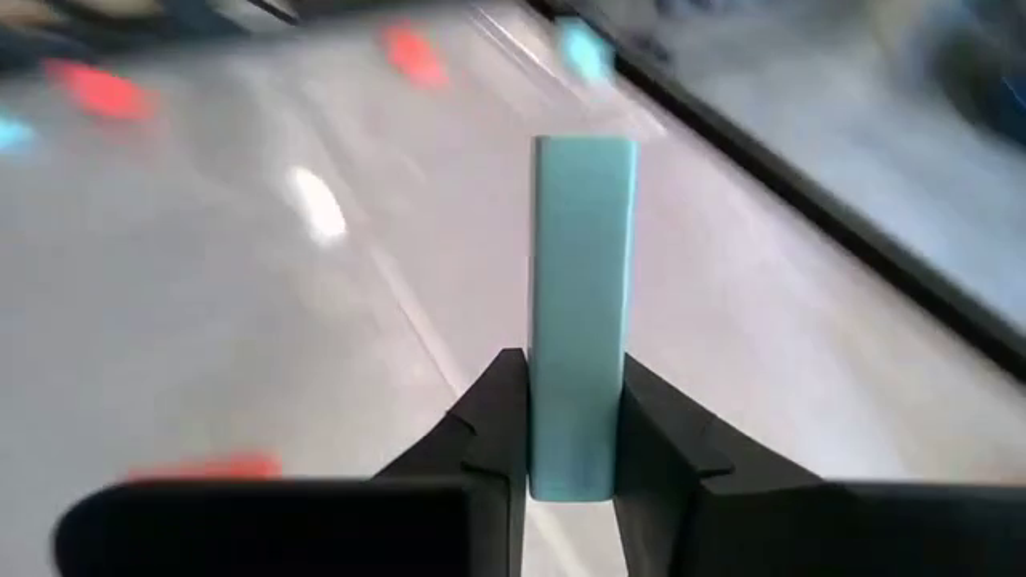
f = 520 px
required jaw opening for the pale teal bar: 1.5 cm
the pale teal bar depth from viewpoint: 8.1 cm
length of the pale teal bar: 5.8 cm
